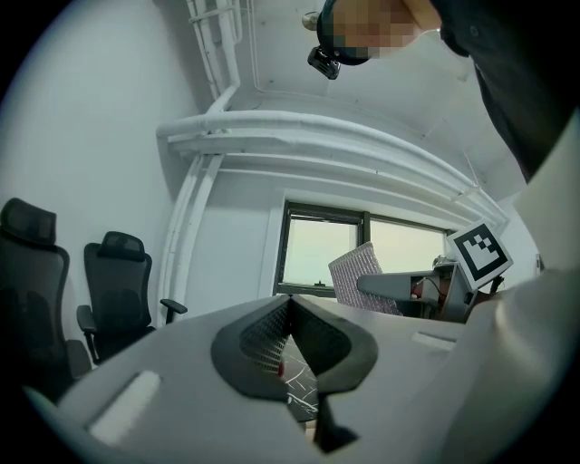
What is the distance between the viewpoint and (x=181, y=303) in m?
0.76

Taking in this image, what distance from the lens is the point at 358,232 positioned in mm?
1427

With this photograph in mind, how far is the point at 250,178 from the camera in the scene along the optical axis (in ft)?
3.98

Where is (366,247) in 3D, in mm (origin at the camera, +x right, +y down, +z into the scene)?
(121, 30, 197)

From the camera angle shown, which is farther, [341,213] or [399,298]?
[341,213]

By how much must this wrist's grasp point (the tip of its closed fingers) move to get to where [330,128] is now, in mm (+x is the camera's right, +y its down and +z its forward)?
(247, -686, 616)

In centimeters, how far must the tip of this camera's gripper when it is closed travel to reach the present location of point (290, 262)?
131.2

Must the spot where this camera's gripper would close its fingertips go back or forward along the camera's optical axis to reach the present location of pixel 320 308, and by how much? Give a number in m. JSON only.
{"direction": "back", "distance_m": 0.029}

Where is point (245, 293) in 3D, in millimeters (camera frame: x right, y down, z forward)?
(-350, 507, 987)

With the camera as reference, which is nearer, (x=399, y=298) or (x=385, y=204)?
(x=399, y=298)

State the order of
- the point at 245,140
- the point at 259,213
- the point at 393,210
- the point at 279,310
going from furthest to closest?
the point at 393,210 > the point at 259,213 > the point at 245,140 > the point at 279,310

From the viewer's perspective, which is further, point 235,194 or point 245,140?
point 235,194

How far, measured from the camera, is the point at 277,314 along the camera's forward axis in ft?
0.28

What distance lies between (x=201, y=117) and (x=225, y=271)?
1178 millimetres

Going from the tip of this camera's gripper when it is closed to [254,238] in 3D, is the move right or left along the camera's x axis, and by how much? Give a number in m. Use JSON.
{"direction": "left", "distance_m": 0.297}

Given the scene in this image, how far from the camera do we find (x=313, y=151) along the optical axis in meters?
0.94

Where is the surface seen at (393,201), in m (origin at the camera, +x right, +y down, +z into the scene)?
(1.076, -0.282, 1.201)

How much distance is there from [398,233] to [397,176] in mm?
815

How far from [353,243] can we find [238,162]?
4.869ft

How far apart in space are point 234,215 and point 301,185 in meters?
0.65

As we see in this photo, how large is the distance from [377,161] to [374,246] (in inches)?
36.62

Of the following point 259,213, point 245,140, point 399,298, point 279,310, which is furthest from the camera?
point 259,213

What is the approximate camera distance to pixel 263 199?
3.839ft

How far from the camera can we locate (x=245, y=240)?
108.4 cm

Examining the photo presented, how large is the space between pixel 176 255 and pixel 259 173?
3.227 ft

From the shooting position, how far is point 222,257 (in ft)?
3.42

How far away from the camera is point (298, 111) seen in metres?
1.35
